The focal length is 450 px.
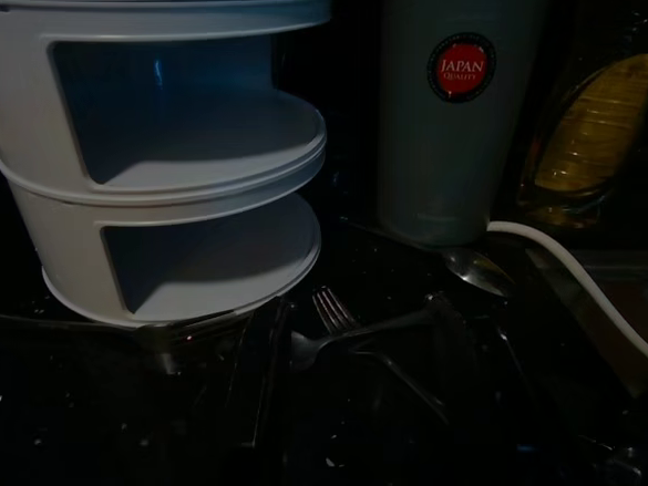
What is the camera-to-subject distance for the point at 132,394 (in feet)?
0.896

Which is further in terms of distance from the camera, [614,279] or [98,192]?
[614,279]

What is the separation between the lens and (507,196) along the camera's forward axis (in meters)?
0.483

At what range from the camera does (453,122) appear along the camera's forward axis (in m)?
0.349

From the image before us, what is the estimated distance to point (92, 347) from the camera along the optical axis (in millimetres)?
302

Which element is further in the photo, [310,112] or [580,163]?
[580,163]

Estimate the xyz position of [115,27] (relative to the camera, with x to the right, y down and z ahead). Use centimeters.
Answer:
(-9.5, -9.9, 20.5)

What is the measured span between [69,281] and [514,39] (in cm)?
34.8

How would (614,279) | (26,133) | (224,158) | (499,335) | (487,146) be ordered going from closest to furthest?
(499,335), (26,133), (224,158), (487,146), (614,279)

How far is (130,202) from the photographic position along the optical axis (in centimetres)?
25.2

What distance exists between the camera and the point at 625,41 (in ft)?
1.250

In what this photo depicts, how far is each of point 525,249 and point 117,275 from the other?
35.5cm

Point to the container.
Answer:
(170, 150)

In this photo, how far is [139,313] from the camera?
12.02 inches

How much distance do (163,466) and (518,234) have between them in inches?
14.26

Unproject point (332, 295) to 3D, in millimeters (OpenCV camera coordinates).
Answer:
(7, 41, 357)

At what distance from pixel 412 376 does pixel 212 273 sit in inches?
6.51

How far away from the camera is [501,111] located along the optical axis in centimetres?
34.8
